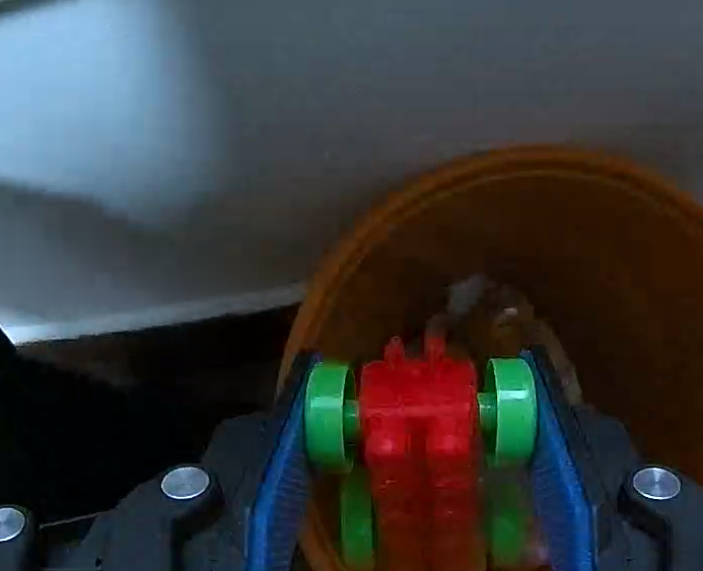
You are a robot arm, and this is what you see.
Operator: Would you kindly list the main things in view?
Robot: A red toy with green wheels, a gripper with black and blue fingers, an orange-brown bin-like container with some items inside, and a pale wall are in view.
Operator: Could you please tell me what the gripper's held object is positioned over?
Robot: It is held over an open orange-brown container.
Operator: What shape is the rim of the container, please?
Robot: Round
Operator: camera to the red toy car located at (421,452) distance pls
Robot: approximately 98mm
